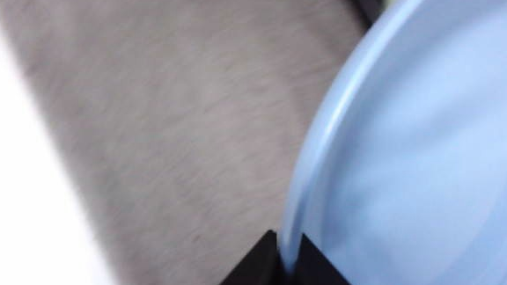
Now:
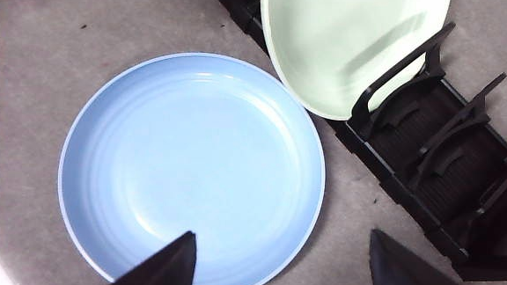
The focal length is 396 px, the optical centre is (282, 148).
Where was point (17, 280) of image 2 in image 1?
[75, 185]
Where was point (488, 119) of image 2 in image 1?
out of view
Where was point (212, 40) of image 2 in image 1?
out of view
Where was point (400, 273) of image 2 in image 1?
on the gripper
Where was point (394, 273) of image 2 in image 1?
on the gripper
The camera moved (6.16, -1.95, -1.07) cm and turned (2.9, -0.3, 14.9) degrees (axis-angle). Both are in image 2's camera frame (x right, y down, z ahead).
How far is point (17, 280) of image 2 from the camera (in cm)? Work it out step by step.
Match in image 1: (75, 185)
Lens distortion: small
Corrected for the turn = (75, 185) rotated by (-2.9, 0.3, -14.9) degrees = (95, 257)
Parallax in x = 95 - 17 = 78 px
Pixels from centre = 95 - 282 = -187 px
Depth = (focal length × move right - pixels from centre × move ahead) / parallax = (396 × 6.16 - (-187) × (-1.07)) / 78 = (2439.36 - 200.09) / 78 = 2239.27 / 78 = 28.7 cm
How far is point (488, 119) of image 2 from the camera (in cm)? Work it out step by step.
Match in image 1: out of view, so can't triangulate
Depth by eye ≈ 35.5 cm
